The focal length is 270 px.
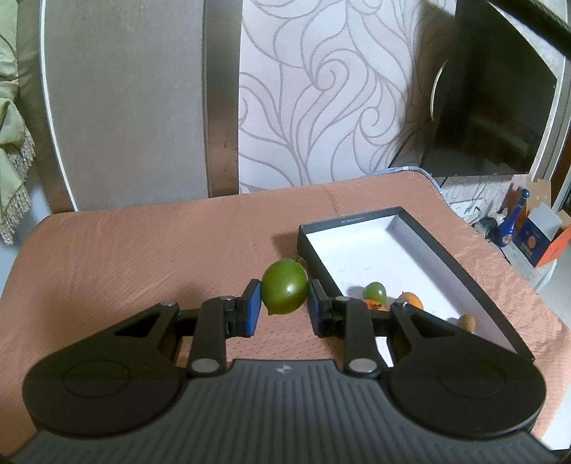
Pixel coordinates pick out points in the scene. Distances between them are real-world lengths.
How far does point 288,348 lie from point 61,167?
18.43 inches

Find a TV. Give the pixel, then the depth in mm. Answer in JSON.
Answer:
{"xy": [492, 107], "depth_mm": 543}

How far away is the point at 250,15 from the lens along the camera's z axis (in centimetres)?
35.2

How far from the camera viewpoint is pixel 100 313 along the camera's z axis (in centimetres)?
23.7

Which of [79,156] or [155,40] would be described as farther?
[79,156]

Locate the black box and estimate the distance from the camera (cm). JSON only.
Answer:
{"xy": [469, 283], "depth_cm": 27.1}

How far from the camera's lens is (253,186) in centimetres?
57.4

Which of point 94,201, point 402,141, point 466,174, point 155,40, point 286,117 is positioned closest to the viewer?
point 155,40

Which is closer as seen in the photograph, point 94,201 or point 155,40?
point 155,40

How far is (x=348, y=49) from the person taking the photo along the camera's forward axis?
17.44 inches

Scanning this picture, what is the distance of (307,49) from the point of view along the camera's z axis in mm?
423

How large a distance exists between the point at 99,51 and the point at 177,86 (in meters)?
0.151

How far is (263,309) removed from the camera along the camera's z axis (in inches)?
10.70

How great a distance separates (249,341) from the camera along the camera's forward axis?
0.241 metres

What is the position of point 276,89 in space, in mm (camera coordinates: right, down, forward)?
(-17, -256, 459)

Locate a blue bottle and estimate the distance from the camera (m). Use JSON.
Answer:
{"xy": [510, 223], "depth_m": 0.931}

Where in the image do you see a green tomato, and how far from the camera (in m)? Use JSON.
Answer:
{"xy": [285, 291], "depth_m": 0.143}

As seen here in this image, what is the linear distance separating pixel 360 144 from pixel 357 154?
2.7 centimetres

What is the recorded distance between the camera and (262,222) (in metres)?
0.393

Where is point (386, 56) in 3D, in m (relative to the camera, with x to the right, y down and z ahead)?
(0.223, -0.373, 0.472)

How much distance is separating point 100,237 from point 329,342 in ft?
1.146
